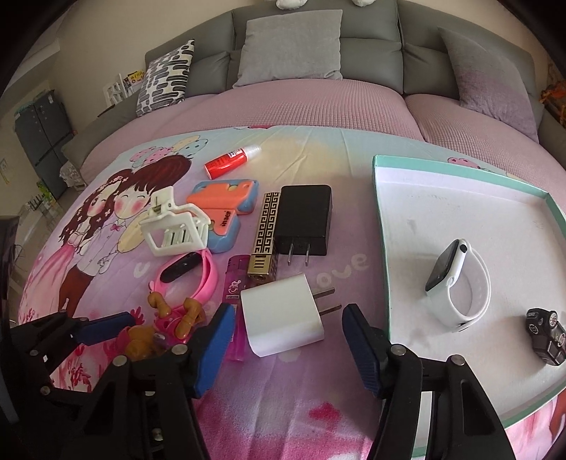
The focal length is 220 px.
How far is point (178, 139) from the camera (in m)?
0.372
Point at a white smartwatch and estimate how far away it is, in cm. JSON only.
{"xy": [460, 259], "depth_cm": 10.1}
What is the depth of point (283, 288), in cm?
12.8
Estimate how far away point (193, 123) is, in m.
0.456
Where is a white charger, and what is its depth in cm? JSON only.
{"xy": [282, 317], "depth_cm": 11.5}
